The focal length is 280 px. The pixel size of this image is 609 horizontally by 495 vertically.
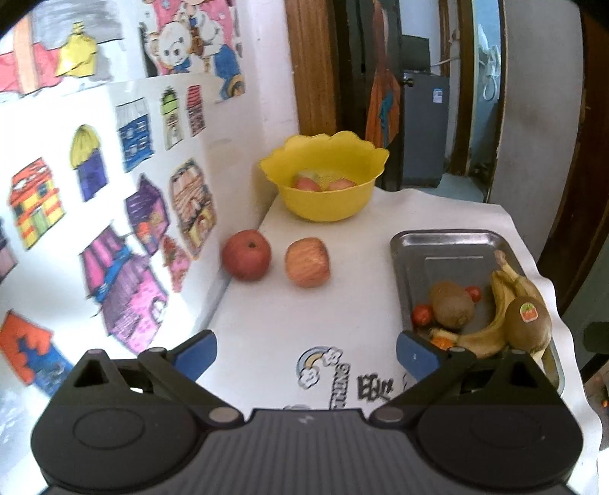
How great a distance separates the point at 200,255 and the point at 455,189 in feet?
7.062

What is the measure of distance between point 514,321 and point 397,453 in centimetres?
28.5

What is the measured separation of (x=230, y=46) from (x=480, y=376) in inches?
18.73

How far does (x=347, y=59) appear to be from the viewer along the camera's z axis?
60.6cm

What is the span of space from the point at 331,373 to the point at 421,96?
73.28 inches

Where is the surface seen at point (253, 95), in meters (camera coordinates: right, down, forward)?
(-0.093, -0.307, 0.443)

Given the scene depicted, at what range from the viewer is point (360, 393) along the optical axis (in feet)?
0.848

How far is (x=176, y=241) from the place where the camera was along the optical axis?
263 mm

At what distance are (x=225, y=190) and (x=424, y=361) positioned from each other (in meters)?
0.341

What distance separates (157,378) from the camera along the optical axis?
0.234 feet

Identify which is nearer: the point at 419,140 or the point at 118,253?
the point at 118,253

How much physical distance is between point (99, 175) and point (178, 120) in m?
0.126

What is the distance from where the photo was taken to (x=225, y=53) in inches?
12.40

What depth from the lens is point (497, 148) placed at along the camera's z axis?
1.274 metres

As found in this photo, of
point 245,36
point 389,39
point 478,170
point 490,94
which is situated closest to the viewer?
point 245,36

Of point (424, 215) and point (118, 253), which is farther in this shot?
point (424, 215)

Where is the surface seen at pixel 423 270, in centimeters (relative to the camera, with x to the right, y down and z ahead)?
(17.2, 1.1, 38.0)

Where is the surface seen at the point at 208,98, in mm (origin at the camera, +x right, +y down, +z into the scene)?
(-121, -207, 297)

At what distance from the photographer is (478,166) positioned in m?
2.049

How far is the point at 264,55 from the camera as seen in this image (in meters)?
0.430

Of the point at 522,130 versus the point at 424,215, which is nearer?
the point at 424,215

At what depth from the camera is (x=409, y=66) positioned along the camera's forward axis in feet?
5.443

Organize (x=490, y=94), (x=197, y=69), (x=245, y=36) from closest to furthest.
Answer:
1. (x=197, y=69)
2. (x=245, y=36)
3. (x=490, y=94)
